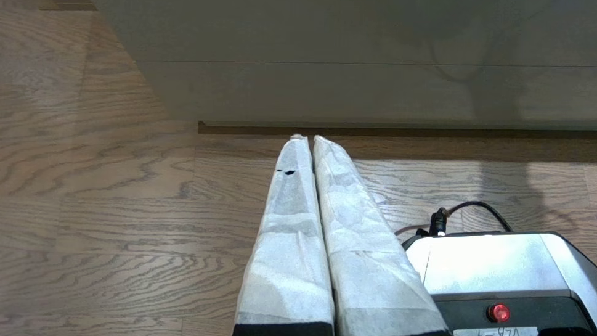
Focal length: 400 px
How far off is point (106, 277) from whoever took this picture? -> 87 centimeters.
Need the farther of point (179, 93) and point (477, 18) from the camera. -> Point (179, 93).
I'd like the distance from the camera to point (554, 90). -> 74 centimeters.
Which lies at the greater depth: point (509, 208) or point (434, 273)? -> Point (509, 208).
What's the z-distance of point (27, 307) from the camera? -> 85 centimeters.
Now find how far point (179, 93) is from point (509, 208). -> 77 centimeters.
